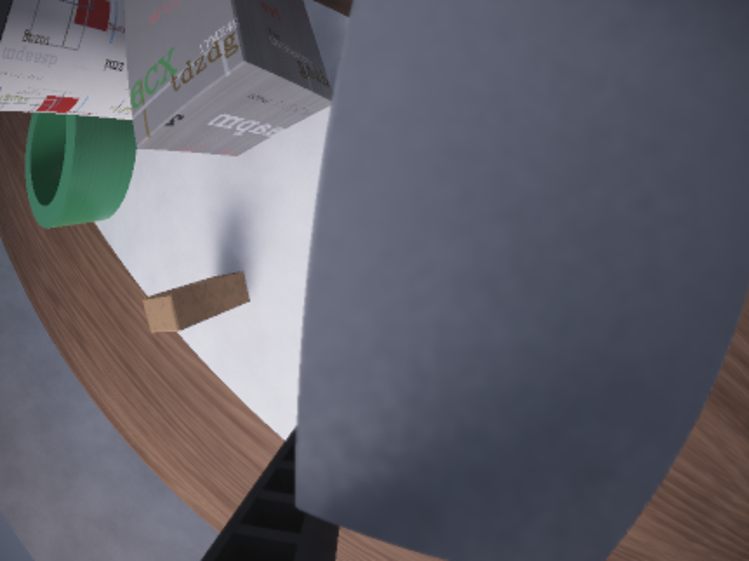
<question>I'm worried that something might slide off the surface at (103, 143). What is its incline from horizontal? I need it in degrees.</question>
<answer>90°</answer>
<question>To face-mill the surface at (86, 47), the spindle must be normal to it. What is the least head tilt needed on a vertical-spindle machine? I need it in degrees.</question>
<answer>90°</answer>
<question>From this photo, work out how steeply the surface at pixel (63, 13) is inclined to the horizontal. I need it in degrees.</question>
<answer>90°</answer>
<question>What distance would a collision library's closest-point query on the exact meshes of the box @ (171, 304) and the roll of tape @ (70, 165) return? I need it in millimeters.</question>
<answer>99mm</answer>
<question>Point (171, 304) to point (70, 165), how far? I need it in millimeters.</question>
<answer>122mm</answer>
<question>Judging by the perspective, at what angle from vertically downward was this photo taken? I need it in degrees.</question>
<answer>24°</answer>
